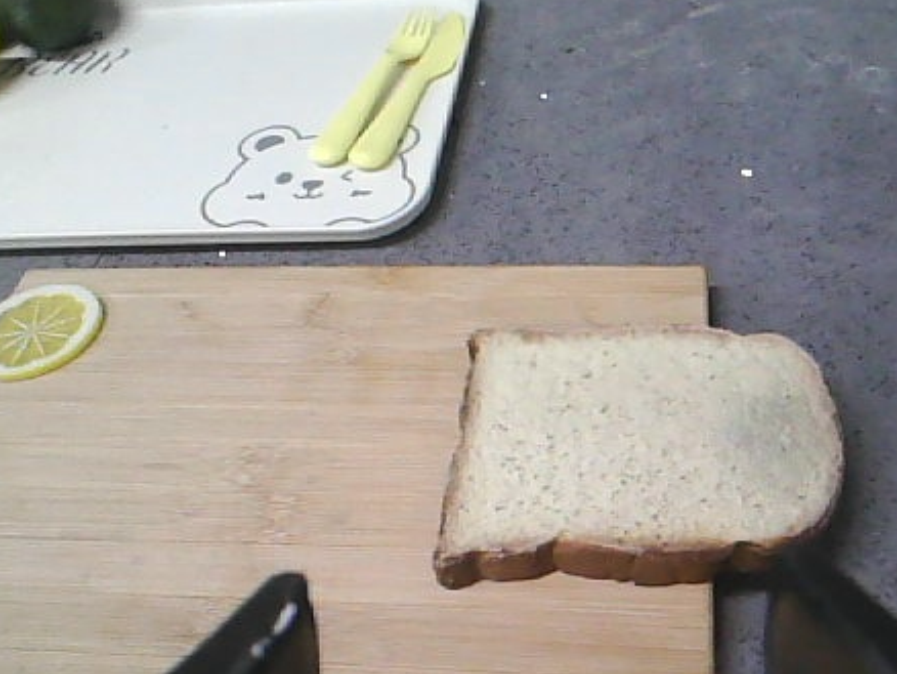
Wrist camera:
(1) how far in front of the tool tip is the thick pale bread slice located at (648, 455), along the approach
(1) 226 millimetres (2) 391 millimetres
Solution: 1
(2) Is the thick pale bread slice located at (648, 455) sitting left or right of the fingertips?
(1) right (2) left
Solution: 1
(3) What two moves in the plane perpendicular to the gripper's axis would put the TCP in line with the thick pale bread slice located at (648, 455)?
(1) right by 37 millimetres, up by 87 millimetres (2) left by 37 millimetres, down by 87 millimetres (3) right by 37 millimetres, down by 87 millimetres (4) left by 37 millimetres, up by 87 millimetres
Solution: 3
